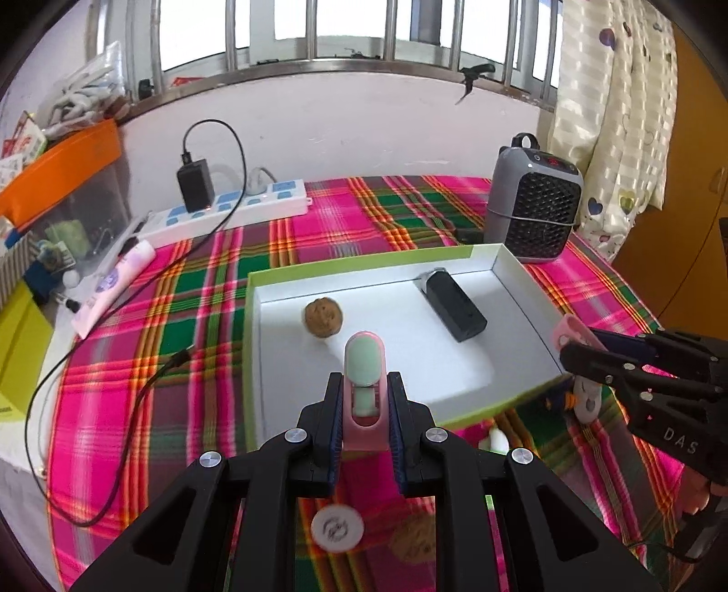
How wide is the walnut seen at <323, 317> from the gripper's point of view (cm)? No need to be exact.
3 centimeters
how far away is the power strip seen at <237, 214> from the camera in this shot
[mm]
322 millimeters
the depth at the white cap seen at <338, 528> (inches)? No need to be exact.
4 inches
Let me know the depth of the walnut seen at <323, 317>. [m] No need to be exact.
0.20 meters
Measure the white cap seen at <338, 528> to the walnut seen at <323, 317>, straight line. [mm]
139 millimeters
